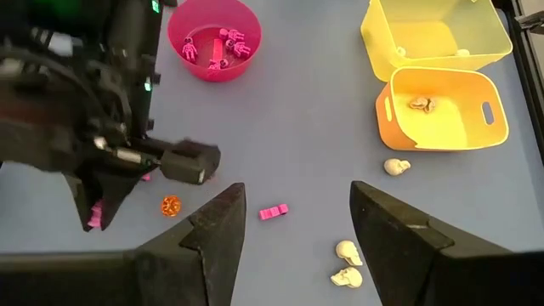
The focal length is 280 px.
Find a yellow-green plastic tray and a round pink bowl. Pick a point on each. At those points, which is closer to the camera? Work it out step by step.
Yellow-green plastic tray: pixel (438, 34), depth ≈ 46.0 cm
Round pink bowl: pixel (213, 38), depth ≈ 38.9 cm
Comparison: 38.9 < 46.0
Closer: round pink bowl
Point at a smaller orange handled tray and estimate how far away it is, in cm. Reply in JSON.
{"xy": [444, 108], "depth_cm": 41.1}
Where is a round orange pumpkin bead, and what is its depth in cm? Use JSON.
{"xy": [171, 205], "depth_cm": 30.6}
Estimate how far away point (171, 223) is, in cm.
31.0
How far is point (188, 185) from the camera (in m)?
0.325
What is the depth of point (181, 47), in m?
0.369
